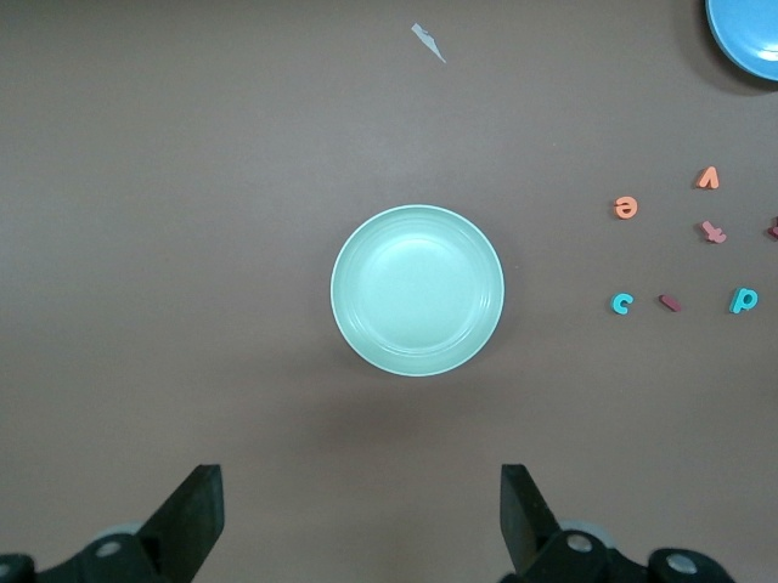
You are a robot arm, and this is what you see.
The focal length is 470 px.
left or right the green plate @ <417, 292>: Right
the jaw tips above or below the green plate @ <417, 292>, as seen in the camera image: Below
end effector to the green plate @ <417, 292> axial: 15.7 inches
